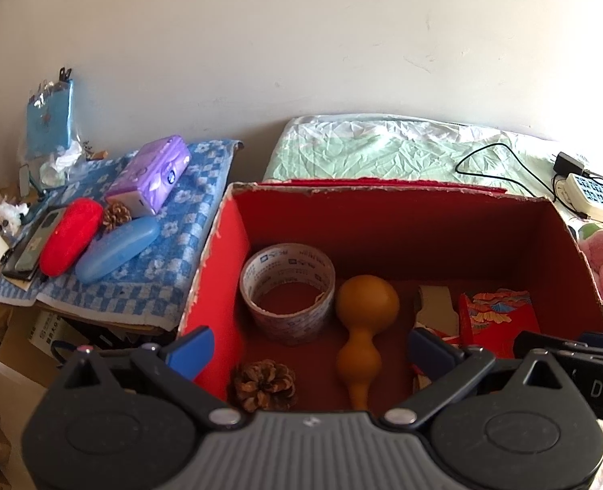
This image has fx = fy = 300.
Between the red cardboard box at column 233, row 230 and the red case at column 70, row 240, which is nearer the lens? the red cardboard box
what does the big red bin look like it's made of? cardboard
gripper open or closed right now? open, jaws apart
Measure how far the orange gourd at column 364, row 323 and the blue case at column 118, row 249 are from each other. Use m. about 0.336 metres
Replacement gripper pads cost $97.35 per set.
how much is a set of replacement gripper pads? $97.35
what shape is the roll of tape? It's a hollow ring, like a short cylinder with a round hole through it.
How far is the blue checked towel at column 177, row 247 from me, looking through this camera, in m? about 0.389 metres
